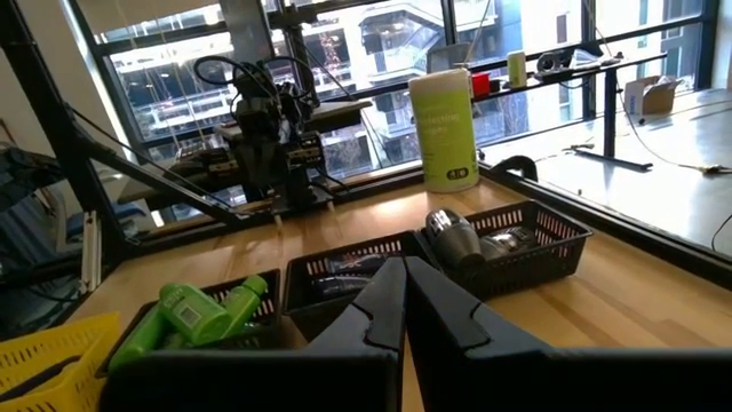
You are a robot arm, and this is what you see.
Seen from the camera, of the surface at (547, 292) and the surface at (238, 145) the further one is the surface at (238, 145).
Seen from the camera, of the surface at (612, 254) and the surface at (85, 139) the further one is the surface at (85, 139).
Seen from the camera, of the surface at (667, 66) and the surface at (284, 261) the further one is the surface at (667, 66).
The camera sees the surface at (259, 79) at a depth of 57.9 cm.
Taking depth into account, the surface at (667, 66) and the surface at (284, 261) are 521.2 cm apart.
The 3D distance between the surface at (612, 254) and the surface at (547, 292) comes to 10.3 cm.
